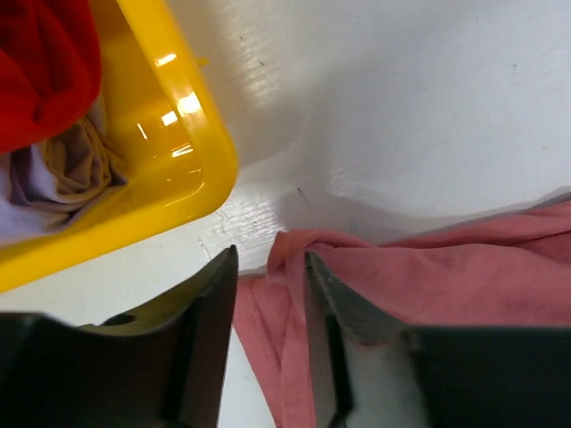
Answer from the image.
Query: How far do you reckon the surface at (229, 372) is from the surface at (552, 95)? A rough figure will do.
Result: 25 cm
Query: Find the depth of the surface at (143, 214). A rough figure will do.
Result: 13 cm
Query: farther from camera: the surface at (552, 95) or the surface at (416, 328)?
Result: the surface at (552, 95)
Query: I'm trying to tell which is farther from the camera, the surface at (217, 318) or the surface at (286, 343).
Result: the surface at (286, 343)
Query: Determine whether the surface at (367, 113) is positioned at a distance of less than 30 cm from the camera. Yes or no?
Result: yes
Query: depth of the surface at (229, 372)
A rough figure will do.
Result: 24 cm
